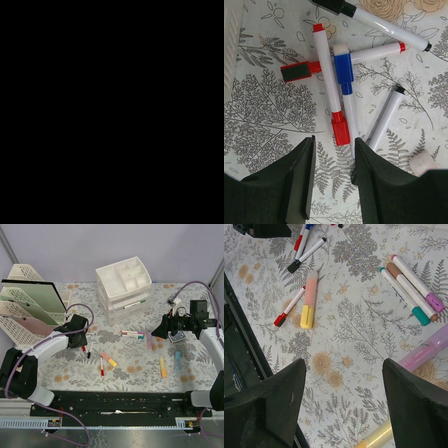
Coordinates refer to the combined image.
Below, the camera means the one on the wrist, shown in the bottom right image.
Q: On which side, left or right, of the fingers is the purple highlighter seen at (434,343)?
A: right
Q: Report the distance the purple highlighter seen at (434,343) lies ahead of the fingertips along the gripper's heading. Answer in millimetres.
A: 91 mm
